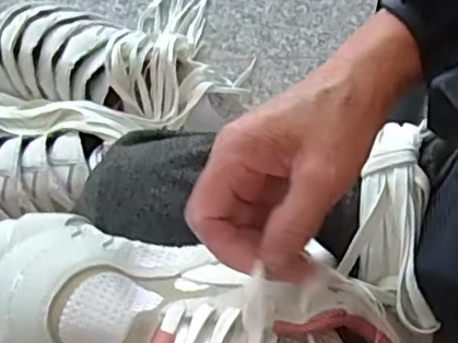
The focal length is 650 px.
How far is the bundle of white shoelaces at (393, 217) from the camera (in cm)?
45.3
